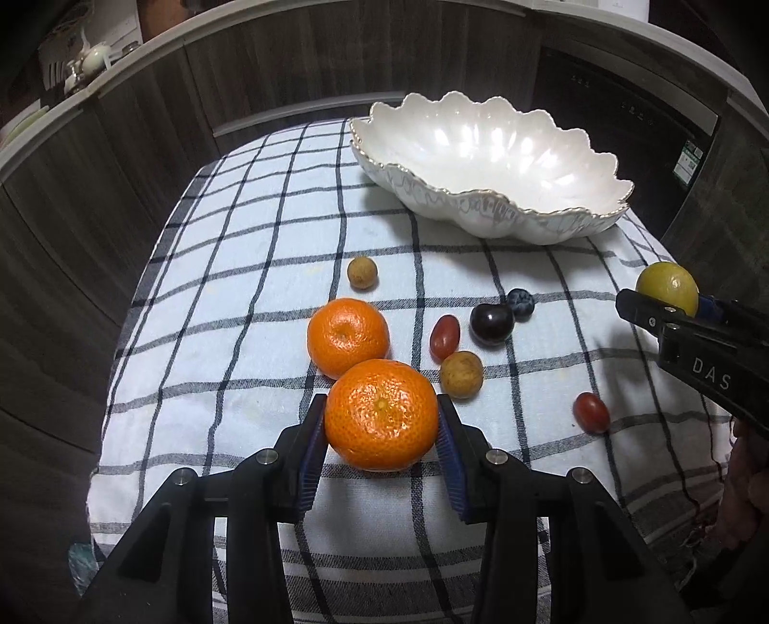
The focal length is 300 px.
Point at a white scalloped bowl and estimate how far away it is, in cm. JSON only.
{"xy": [489, 167], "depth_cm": 28.9}
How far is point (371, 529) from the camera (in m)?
0.127
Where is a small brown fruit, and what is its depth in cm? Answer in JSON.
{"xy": [463, 367], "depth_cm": 15.2}
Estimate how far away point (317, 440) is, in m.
0.088
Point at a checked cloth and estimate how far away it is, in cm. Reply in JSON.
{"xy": [212, 371], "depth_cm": 17.9}
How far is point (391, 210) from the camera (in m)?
0.259
